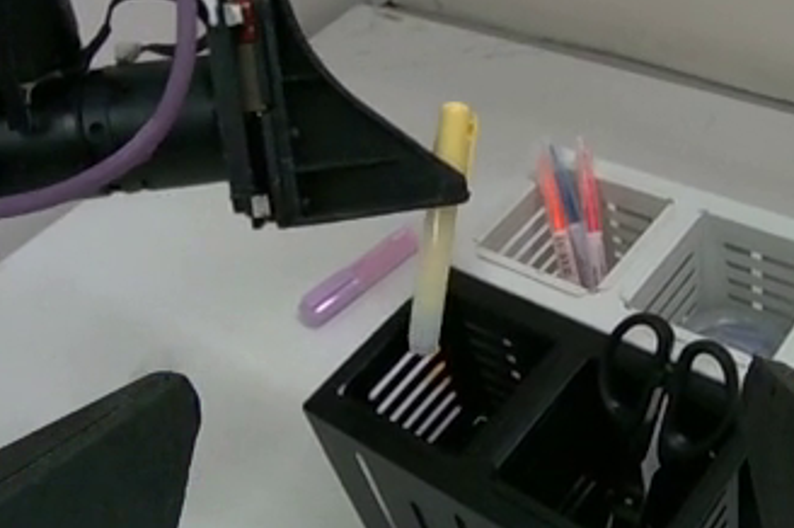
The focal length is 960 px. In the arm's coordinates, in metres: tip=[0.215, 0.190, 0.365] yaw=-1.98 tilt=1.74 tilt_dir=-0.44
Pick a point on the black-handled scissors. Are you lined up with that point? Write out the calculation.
Black-handled scissors: at (662, 383)
Spot straight below the gripper: below the picture
Error right in the picture ~ 0.037 m
Error up in the picture ~ 0.171 m
Picture right, in the arm's axes = (cos(yaw), sin(yaw)) = (cos(-1.98), sin(-1.98)) = (-0.398, -0.917)
Picture up, in the arm's axes = (-sin(yaw), cos(yaw)) = (0.917, -0.398)
Move = error right * picture right + error up * picture up = 0.037 * (-0.398, -0.917) + 0.171 * (0.917, -0.398) = (0.142, -0.102) m
Target = tip + move = (0.215, 0.190) + (0.142, -0.102) = (0.357, 0.088) m
Distance to move = sqrt(0.142**2 + (-0.102)**2) = 0.175 m
Lined up (within 0.02 m)? 0.175 >= 0.02, so no
